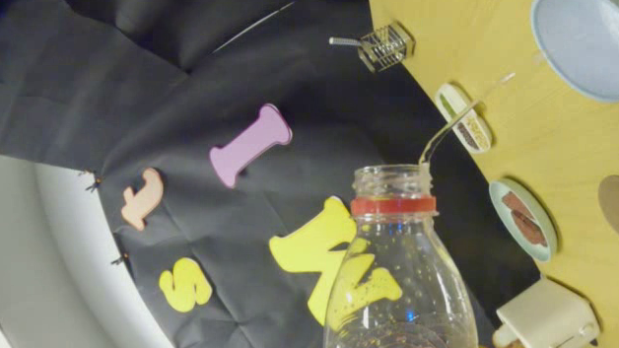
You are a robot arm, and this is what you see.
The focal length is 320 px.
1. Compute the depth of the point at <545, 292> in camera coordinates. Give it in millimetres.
497 mm
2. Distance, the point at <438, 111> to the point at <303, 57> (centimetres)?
46.5 cm
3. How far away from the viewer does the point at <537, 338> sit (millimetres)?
400 mm
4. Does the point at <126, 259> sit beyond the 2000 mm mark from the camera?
nope
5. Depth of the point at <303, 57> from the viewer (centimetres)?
97.3 cm
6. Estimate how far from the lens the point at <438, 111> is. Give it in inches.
31.6 in
